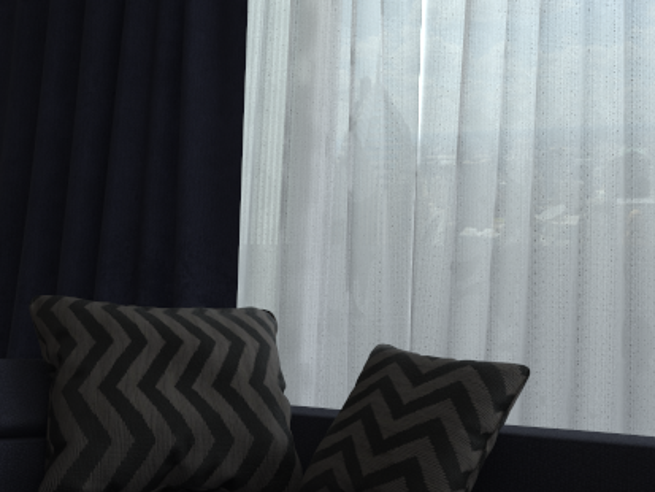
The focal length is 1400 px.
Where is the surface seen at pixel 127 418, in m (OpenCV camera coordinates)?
(-0.41, 0.35, 3.01)

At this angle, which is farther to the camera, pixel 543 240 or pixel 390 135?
pixel 390 135

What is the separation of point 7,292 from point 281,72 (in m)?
1.28

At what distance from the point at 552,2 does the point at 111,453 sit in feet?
5.31

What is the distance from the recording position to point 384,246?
398cm

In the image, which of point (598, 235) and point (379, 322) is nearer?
point (598, 235)

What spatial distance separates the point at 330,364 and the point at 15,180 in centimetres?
143

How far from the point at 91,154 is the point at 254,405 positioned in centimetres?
169

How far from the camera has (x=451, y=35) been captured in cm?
388

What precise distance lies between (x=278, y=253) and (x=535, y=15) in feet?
3.53

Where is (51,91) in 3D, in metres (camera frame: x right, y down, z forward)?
(-0.92, -0.52, 4.69)

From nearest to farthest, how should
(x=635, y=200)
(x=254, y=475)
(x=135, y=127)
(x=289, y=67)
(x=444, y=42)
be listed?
(x=254, y=475), (x=635, y=200), (x=444, y=42), (x=289, y=67), (x=135, y=127)

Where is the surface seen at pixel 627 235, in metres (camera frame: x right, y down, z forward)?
(0.74, -0.03, 3.46)

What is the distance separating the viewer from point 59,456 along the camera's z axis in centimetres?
298

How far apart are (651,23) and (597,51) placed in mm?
164

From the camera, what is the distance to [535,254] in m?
3.62

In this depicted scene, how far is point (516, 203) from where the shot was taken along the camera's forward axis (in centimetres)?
373

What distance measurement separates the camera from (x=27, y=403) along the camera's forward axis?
309cm

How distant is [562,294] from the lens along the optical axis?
3624mm

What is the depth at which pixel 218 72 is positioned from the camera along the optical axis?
4325mm

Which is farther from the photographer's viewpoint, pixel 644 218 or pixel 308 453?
pixel 644 218

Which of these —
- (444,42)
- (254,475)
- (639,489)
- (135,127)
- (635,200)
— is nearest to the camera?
(639,489)

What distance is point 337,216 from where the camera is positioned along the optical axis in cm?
407
